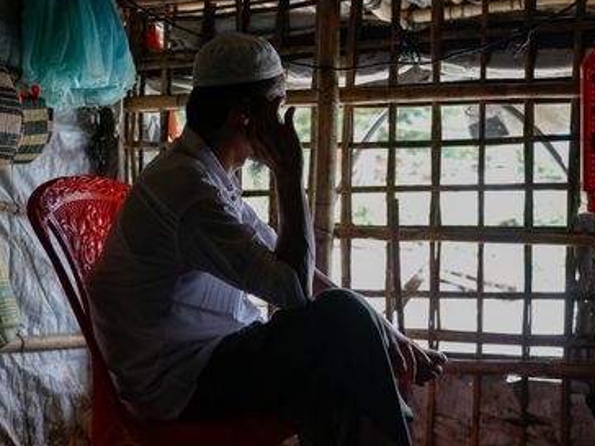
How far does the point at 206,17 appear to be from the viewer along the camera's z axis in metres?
3.98

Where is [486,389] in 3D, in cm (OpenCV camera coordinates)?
(72, 64, 321)

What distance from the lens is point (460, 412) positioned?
3.27m

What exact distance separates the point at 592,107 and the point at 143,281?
161 cm

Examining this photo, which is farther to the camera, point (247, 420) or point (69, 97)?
point (69, 97)

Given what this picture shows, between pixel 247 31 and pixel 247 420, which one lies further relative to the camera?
pixel 247 31

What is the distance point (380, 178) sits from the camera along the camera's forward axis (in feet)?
26.5

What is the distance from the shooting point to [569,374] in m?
3.02

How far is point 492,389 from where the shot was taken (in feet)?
10.5

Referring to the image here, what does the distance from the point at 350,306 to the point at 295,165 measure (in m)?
0.37

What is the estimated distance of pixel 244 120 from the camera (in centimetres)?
223

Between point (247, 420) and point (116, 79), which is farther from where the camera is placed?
point (116, 79)

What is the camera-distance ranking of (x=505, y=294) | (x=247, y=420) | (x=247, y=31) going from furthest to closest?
(x=247, y=31)
(x=505, y=294)
(x=247, y=420)

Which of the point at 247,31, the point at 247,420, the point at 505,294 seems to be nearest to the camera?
the point at 247,420

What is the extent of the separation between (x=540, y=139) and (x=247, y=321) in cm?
142

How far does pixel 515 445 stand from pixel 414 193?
1104mm

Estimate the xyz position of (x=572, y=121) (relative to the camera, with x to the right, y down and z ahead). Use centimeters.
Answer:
(104, -39, 315)

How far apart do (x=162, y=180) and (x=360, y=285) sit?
1.59 m

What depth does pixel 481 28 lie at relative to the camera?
3379mm

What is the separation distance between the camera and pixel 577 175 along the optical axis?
3092 mm

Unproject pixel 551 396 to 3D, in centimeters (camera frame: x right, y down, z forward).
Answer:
(94, 65, 309)

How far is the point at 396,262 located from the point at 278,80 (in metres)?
1.33

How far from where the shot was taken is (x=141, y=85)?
4.20 meters
